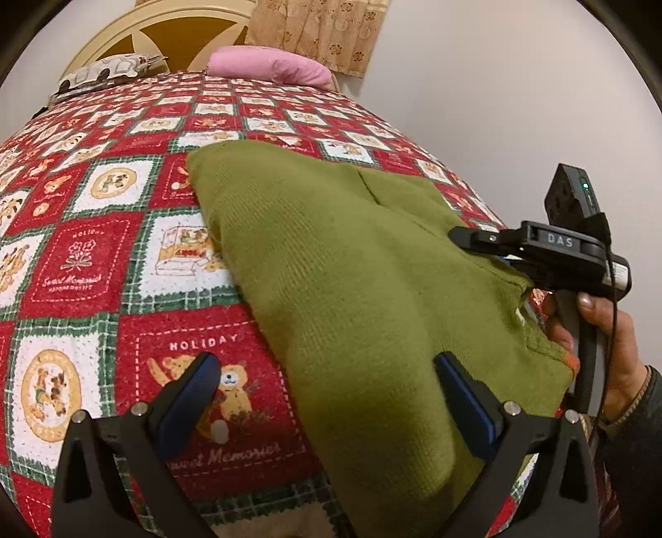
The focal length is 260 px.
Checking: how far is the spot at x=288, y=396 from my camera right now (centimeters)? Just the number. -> 9.4
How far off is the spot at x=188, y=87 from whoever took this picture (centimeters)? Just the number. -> 44.1
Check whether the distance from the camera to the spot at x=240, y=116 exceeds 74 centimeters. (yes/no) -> no
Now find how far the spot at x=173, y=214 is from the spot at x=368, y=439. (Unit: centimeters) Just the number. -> 16.3
